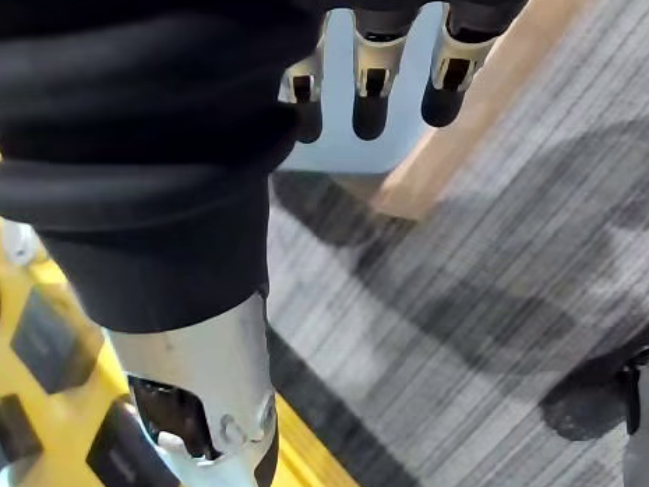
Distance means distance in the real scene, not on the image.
Q1. What's the spatial distance between point <526, 258> and point <480, 147>?
A1. Somewhere around 0.161 metres.

Q2. Along the viewing direction, how far away is point <480, 147>?
A2. About 0.585 metres.

Q3. How far away does point <526, 258> sit from the point where this was shot?
A3. 0.566 metres.

Q4. how far away is point <300, 258> from the camera in this shot
A4. Looks like 0.701 metres.

Q5. Please compare point <563, 113> and point <18, 473> and say which is nearer to the camera.
A5. Point <563, 113>.

Q6. Tell me the distance from the viewpoint to point <416, 410>.
A6. Maybe 0.626 metres.

Q7. From the camera, how far is point <553, 380>?
A7. 0.557 metres.

